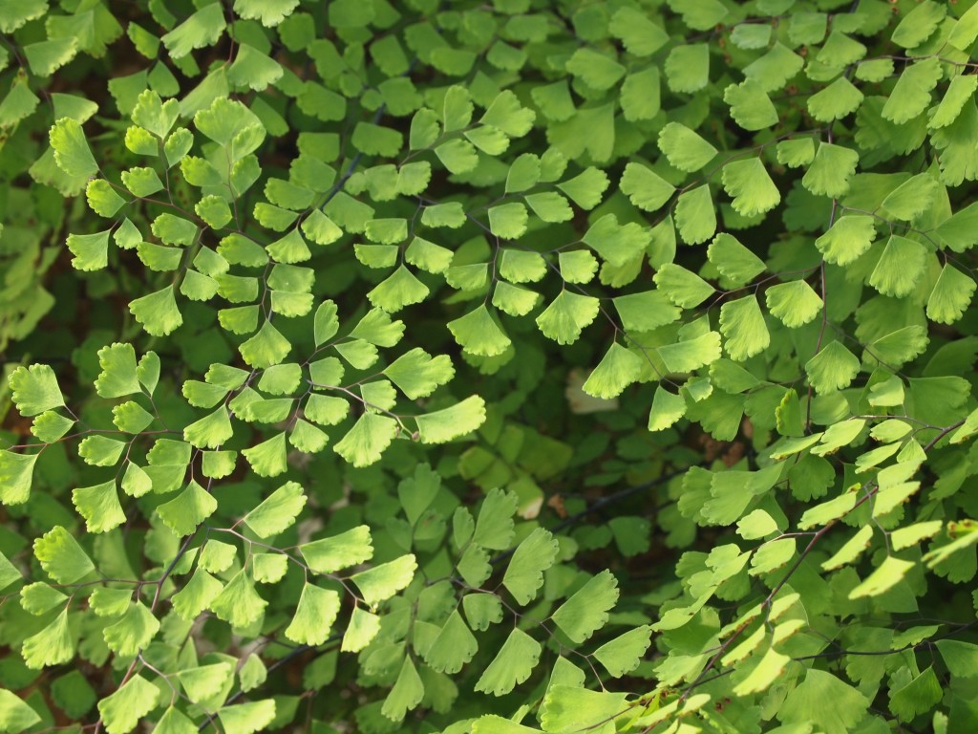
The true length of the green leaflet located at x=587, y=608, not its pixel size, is 1.5 cm.
